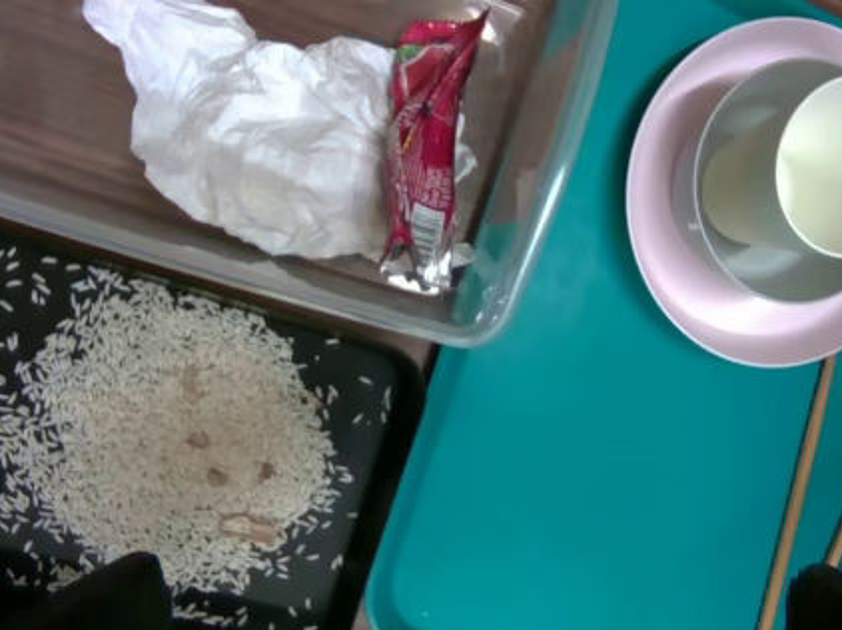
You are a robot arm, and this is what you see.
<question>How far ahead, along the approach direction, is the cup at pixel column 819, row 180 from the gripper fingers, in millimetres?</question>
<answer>212 millimetres</answer>
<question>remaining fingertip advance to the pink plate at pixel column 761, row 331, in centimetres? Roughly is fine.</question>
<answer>27 centimetres</answer>
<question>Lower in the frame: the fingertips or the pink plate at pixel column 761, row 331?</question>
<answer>the fingertips</answer>
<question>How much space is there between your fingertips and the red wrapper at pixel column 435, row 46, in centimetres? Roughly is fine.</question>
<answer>28 centimetres</answer>
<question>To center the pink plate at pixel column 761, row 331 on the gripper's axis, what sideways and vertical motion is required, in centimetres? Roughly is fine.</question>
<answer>right by 16 centimetres and down by 8 centimetres</answer>
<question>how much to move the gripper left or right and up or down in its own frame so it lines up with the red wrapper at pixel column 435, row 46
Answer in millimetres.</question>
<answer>left by 22 millimetres and up by 70 millimetres</answer>
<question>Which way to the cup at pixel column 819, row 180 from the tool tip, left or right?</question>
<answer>right</answer>
